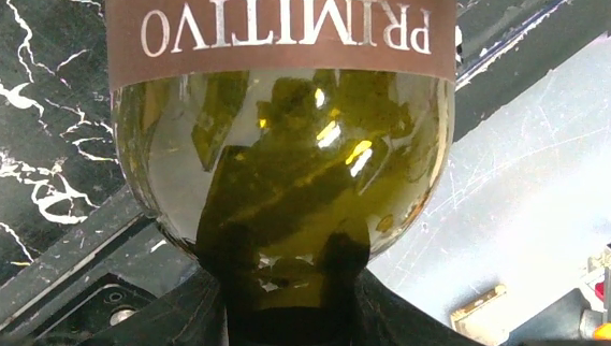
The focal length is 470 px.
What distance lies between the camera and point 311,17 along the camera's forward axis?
0.081 m

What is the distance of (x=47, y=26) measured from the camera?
20.9cm

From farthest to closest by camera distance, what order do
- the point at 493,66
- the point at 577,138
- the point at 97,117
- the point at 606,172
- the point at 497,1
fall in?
the point at 606,172
the point at 577,138
the point at 493,66
the point at 497,1
the point at 97,117

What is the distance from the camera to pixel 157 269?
328 millimetres

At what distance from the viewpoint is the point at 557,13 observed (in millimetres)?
331

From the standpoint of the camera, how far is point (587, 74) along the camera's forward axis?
0.389 m

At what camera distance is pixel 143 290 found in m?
0.334

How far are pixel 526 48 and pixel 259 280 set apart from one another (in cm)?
31.3

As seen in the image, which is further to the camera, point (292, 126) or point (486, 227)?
point (486, 227)

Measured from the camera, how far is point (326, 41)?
82 millimetres

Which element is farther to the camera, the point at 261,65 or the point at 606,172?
the point at 606,172

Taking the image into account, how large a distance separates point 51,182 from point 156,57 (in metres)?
0.203

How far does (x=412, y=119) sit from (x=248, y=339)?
0.060 meters

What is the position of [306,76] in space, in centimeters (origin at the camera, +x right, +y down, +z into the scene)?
(0.0, -1.7, 8.3)

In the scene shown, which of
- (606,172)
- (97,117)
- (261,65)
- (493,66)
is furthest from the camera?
(606,172)

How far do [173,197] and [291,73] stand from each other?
1.40 inches

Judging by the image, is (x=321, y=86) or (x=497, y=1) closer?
(x=321, y=86)

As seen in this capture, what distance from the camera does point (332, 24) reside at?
0.082m

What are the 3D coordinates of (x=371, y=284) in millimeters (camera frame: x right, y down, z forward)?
(15, 26, 107)

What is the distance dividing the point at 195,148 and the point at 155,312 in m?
0.033

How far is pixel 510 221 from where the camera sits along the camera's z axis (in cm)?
48.7

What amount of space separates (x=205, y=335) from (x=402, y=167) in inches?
2.05

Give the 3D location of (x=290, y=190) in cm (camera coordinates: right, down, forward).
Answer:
(-0.3, 0.3, 8.8)
